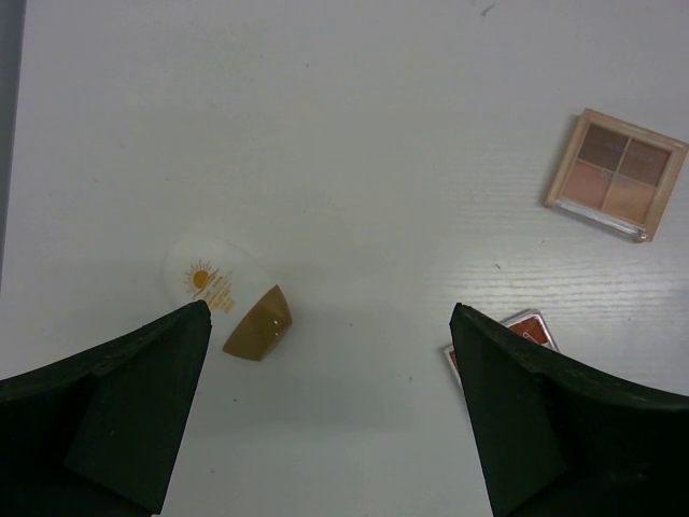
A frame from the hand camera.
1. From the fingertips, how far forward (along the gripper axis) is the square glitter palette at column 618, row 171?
132 millimeters.
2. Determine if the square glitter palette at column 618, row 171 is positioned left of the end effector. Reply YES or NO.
NO.
